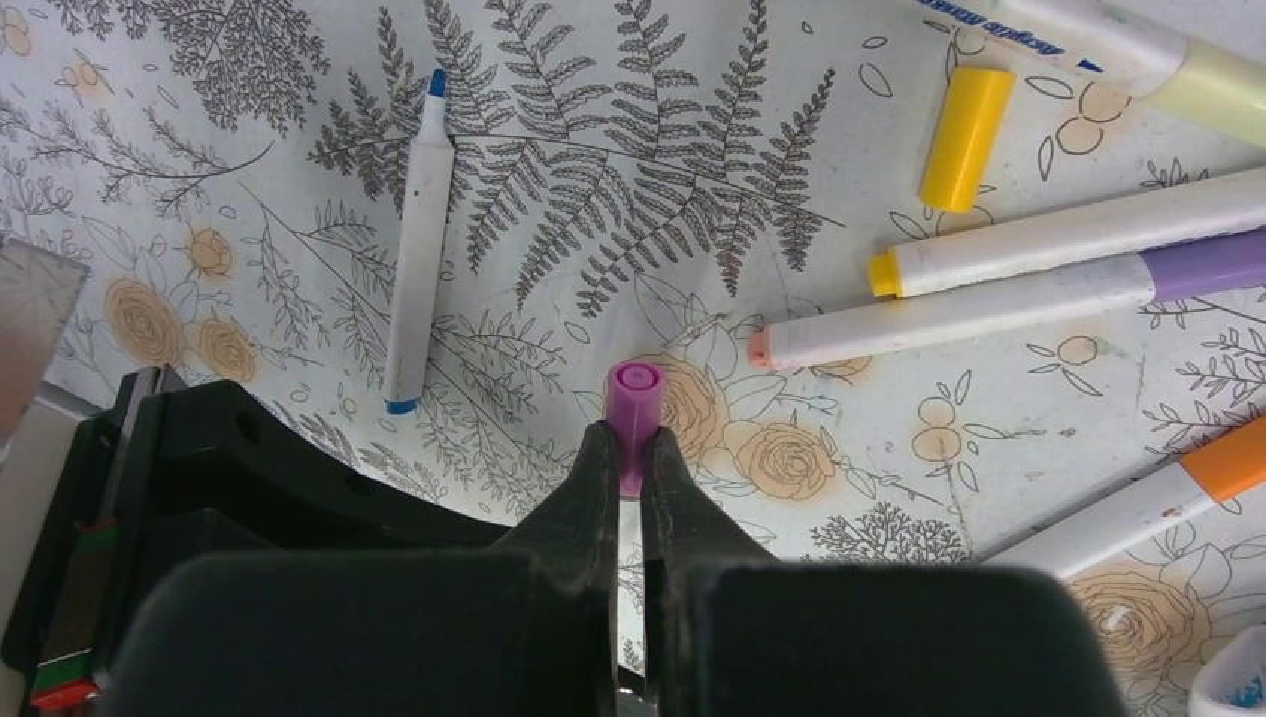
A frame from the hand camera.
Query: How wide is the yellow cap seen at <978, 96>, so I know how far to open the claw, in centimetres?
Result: Around 1.2 cm across.
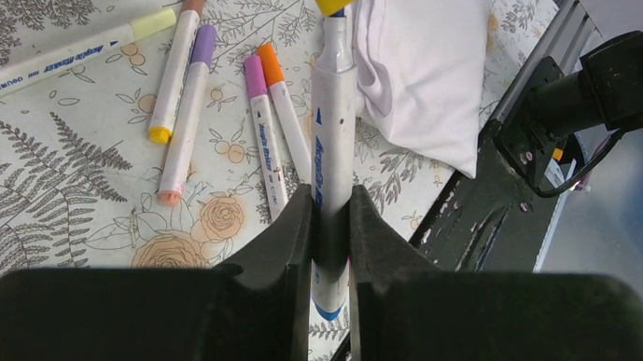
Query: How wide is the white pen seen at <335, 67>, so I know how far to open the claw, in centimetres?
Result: Around 1.1 cm across.
